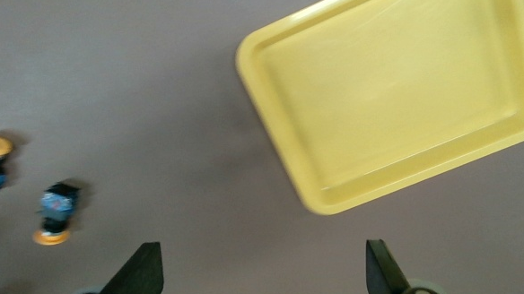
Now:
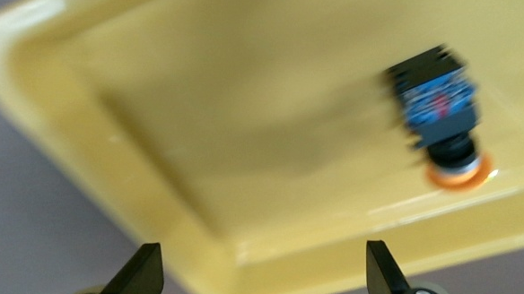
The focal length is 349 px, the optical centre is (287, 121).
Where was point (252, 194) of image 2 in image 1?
[337, 134]
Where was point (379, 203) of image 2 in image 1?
[405, 141]
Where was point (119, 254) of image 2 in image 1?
[255, 181]
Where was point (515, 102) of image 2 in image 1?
[464, 76]
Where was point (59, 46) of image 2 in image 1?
[262, 51]
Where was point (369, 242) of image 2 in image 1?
on the gripper
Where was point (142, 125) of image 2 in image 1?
[287, 91]
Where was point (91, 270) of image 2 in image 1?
[235, 196]
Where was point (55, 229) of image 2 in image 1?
[224, 161]
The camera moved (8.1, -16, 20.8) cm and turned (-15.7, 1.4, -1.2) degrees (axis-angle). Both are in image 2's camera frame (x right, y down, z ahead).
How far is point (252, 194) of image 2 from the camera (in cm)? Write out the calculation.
Same point in image 1: (337, 134)
Lens distortion: small
Corrected for the turn = (337, 134) rotated by (15.7, -1.4, 1.2) degrees = (330, 38)
Disparity in y = 38 - 194 = -156 px
Pixels from centre = 38 - 121 = -83 px
Depth = (focal length * move down - pixels from centre * move ahead) / disparity = (349 * (-16) - (-83) * 20.8) / (-156) = (-5584 - (-1726.4)) / (-156) = -3857.6 / (-156) = 24.7 cm
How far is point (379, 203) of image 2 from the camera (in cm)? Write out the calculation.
Same point in image 1: (405, 141)
Lens distortion: small
Corrected for the turn = (405, 141) rotated by (15.7, -1.4, 1.2) degrees = (398, 47)
Disparity in y = 47 - 203 = -156 px
Pixels from centre = 47 - 121 = -74 px
Depth = (focal length * move down - pixels from centre * move ahead) / disparity = (349 * (-16) - (-74) * 20.8) / (-156) = (-5584 - (-1539.2)) / (-156) = -4044.8 / (-156) = 25.9 cm
